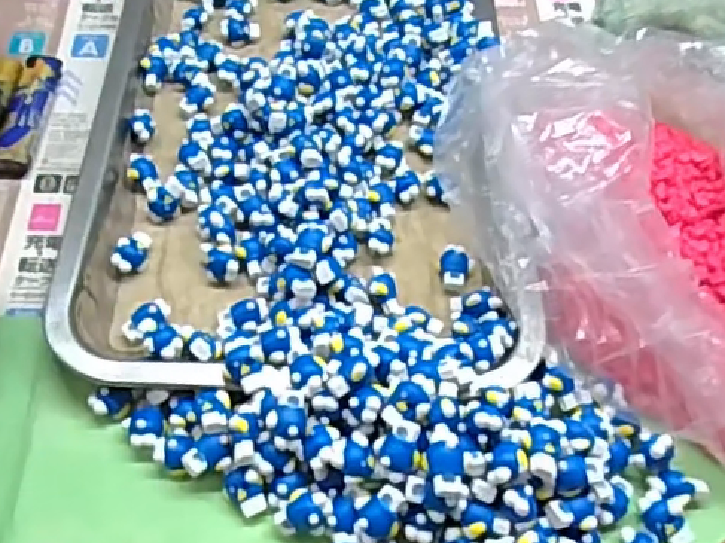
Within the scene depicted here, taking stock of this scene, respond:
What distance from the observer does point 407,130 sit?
442mm

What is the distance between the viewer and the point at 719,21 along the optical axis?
1.556ft

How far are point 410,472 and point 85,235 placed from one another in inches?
6.99

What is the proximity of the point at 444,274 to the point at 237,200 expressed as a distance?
0.340ft

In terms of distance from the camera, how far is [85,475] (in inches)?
12.67

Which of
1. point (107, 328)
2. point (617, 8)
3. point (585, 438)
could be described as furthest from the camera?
point (617, 8)

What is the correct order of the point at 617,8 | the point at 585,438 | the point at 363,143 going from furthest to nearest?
1. the point at 617,8
2. the point at 363,143
3. the point at 585,438

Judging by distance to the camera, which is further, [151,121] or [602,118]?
[151,121]

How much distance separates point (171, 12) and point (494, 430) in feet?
1.05

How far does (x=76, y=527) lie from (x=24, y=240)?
0.14 m

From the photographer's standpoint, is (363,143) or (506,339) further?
(363,143)

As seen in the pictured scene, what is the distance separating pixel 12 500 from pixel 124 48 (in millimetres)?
247

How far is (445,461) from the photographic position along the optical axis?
0.30 meters

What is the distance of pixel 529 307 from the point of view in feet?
1.20

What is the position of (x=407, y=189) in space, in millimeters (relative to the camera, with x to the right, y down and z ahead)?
(22, -41, 414)

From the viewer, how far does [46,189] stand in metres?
0.41

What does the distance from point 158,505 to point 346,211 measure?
6.11 inches

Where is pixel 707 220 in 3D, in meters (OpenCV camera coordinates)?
(0.159, -0.024, 0.395)

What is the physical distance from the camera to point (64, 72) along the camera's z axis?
452 mm

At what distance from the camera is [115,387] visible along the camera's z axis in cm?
33.4

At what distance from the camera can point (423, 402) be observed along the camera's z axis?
1.035 ft

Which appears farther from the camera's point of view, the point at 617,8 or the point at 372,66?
the point at 617,8

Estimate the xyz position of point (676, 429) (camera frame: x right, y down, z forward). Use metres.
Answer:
(0.124, 0.062, 0.341)
